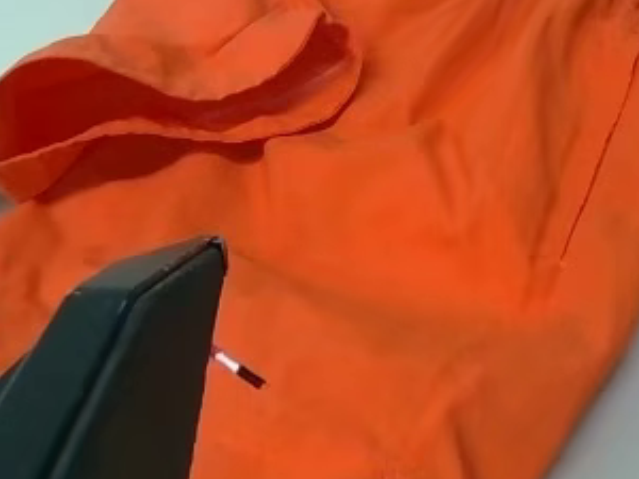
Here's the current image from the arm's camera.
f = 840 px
Please determine whether the spot at (33,81) is closer to the camera than the spot at (497,405). (Y/N)
Answer: N.
the spot at (103,456) further from lens than the spot at (473,169)
(Y/N)
Answer: N.
What is the true 3D distance from the spot at (33,81) to the spot at (246,307) (cm)?
Answer: Approximately 12.9 cm.
Which sits closer to the camera, the spot at (482,58) or the spot at (246,307), in this frame?
Answer: The spot at (246,307).
